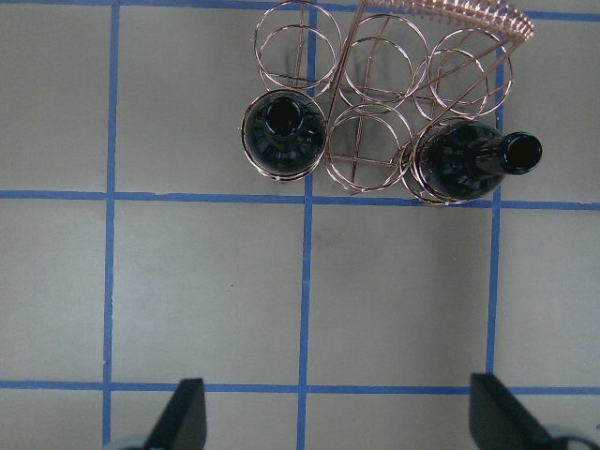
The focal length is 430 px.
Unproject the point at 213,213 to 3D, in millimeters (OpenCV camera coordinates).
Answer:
(-115, -11, 538)

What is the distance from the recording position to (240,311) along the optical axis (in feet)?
1.78

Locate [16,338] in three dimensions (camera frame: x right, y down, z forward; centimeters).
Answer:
(-36.0, 14.5, 53.6)

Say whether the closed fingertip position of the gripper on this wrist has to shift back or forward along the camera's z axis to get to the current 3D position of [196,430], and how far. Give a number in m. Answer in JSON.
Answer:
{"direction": "back", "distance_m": 0.026}

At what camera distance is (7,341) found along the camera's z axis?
1.756 ft

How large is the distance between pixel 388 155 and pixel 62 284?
1.430 ft

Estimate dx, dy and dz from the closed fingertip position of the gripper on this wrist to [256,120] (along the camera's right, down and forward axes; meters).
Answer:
(-0.053, -0.148, 0.214)

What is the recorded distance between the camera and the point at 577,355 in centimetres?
55.5

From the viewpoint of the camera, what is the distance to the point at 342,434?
550 millimetres

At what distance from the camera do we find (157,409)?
54.3 centimetres

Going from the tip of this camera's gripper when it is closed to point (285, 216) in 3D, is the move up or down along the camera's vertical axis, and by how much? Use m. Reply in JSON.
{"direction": "up", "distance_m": 0.068}

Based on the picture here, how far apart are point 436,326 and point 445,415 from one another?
0.12 metres

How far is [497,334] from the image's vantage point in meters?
0.55

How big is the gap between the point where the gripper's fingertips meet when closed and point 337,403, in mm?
425

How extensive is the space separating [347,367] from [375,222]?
0.19 m

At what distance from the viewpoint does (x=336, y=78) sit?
0.47 metres

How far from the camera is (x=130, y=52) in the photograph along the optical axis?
1.737 ft

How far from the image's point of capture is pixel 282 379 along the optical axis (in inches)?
21.48

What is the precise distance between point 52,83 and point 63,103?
27 mm

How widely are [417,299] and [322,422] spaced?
0.20m

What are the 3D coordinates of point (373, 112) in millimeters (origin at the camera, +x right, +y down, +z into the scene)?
(85, -137, 540)

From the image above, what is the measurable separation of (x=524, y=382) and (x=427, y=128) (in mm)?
360
